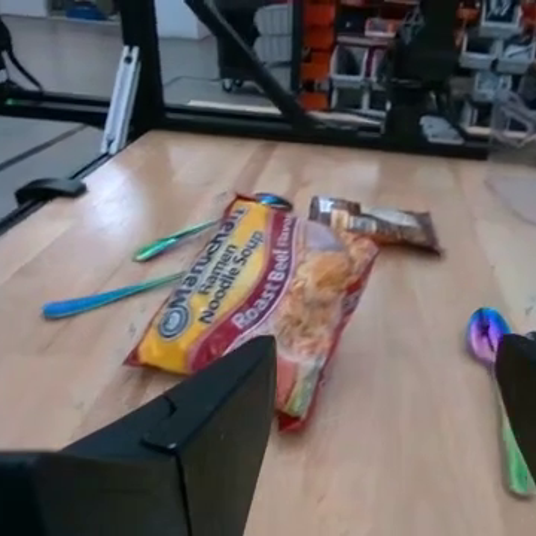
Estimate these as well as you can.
In image coordinates where x increases rightward, what sign, positive or negative, does the horizontal displacement from the ramen packet at (274, 277) to the teal spoon at (57, 310) have? negative
If the teal spoon at (57, 310) gets towed away from the middle of the image, which side goes first, left or right? left
